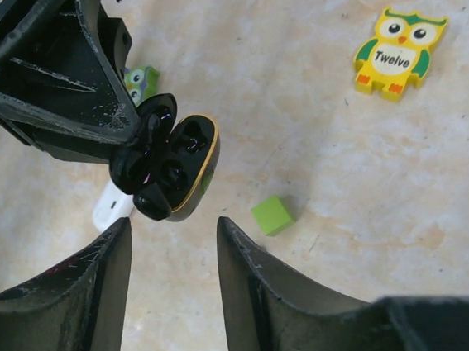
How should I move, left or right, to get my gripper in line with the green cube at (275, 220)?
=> Right
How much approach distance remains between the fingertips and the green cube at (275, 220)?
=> ~0.078 metres
